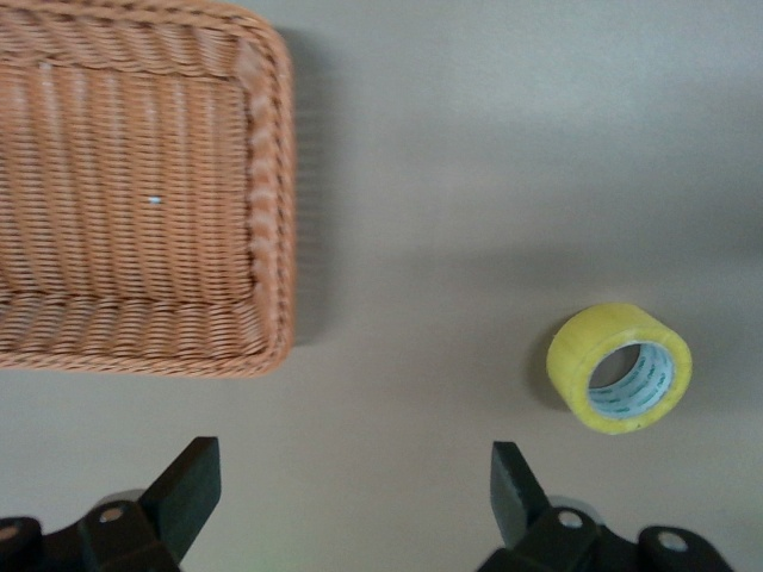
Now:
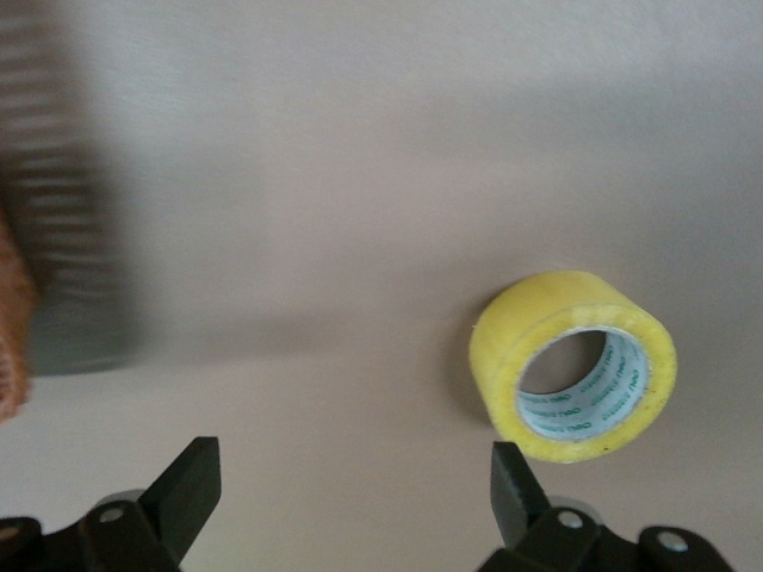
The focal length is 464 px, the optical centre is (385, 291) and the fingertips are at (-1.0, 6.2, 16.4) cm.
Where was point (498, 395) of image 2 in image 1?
[577, 382]
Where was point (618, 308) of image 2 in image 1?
[658, 329]
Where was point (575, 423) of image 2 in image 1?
[618, 407]
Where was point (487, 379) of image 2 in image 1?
[569, 372]
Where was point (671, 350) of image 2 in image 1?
[689, 361]
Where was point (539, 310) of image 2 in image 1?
[607, 328]
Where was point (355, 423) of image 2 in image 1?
[463, 402]
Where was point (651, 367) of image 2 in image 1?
[675, 371]
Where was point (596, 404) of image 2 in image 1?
[632, 396]
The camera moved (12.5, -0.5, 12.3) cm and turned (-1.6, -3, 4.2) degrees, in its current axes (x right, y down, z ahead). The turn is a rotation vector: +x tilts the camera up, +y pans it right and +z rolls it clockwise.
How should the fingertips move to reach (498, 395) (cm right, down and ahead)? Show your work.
In image 1: (577, 382)
Lens distortion: small
With the camera's turn undone = (577, 382) rotated by (1.6, 3, -4.2) degrees = (611, 355)
Disparity in x = 611 - 498 = 113 px
Pixels from centre = 611 - 385 = 226 px
Depth = (focal length * move right - pixels from centre * move ahead) / disparity = (464 * 12.5 - 226 * 12.3) / 113 = (5800 - 2779.8) / 113 = 3020.2 / 113 = 26.7 cm
Right of the camera = (x - centre x) * depth / focal length = (498 - 385) * 26.7 / 464 = 6.5 cm
Down from the camera = (y - centre y) * depth / focal length = (395 - 291) * 26.7 / 464 = 6.0 cm
From the fingertips = (right, down, depth) - fingertips = (6.5, 6.0, 26.7) - (-1.0, 6.2, 16.4) = (7.5, -0.2, 10.3) cm
Would closing now pinch that exact spot? no
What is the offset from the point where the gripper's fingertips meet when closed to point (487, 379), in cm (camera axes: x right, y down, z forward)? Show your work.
In image 1: (569, 372)
Lens distortion: small
With the camera's turn undone = (569, 372) rotated by (1.6, 3, -4.2) degrees = (602, 346)
Disparity in x = 602 - 487 = 115 px
Pixels from centre = 602 - 385 = 217 px
Depth = (focal length * move right - pixels from centre * move ahead) / disparity = (464 * 12.5 - 217 * 12.3) / 115 = (5800 - 2669.1) / 115 = 3130.9 / 115 = 27.2 cm
Right of the camera = (x - centre x) * depth / focal length = (487 - 385) * 27.2 / 464 = 6.0 cm
Down from the camera = (y - centre y) * depth / focal length = (379 - 291) * 27.2 / 464 = 5.2 cm
From the fingertips = (right, down, depth) - fingertips = (6.0, 5.2, 27.2) - (-1.0, 6.2, 16.4) = (7.0, -1.0, 10.8) cm
Would closing now pinch that exact spot? no
